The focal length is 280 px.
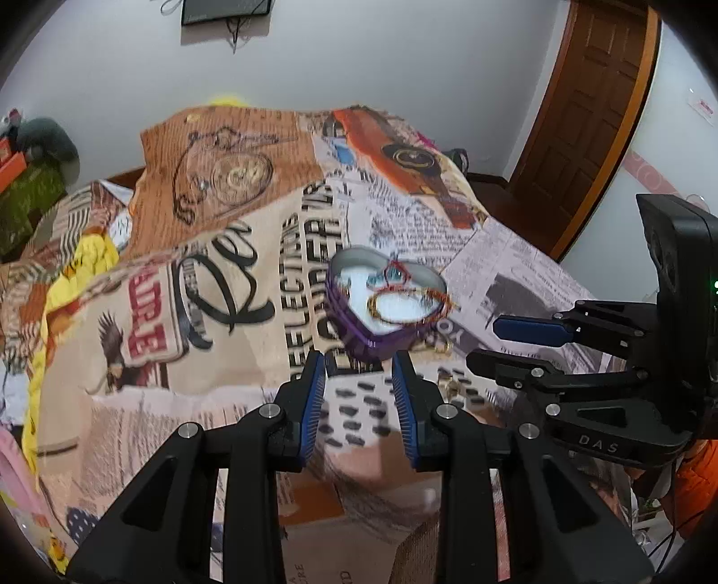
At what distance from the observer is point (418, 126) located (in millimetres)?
1459

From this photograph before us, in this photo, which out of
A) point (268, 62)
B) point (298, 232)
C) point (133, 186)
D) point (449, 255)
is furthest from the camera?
point (268, 62)

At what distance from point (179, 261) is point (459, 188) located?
61.2 cm

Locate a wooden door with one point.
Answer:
(592, 112)

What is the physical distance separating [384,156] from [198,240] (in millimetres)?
484

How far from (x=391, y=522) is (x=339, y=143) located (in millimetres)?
726

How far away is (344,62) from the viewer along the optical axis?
1.028 meters

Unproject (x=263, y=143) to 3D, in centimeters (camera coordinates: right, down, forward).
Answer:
(-20.5, -31.1, 50.3)

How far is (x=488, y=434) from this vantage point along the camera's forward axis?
0.218ft

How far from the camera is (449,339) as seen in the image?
22.4cm

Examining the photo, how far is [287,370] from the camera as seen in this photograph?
0.194 metres

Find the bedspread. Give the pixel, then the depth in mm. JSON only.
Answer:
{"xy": [224, 279], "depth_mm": 252}

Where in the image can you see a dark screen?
[224,11]

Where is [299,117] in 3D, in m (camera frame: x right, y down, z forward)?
(-0.173, -0.495, 0.673)

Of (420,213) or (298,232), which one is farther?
(420,213)

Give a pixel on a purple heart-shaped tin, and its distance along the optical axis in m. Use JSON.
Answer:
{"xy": [359, 346], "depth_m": 0.192}

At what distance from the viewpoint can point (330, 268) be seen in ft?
0.720

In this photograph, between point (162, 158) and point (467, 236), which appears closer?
point (467, 236)

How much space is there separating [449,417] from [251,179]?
0.531 m

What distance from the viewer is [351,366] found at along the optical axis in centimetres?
19.1

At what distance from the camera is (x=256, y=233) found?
312mm
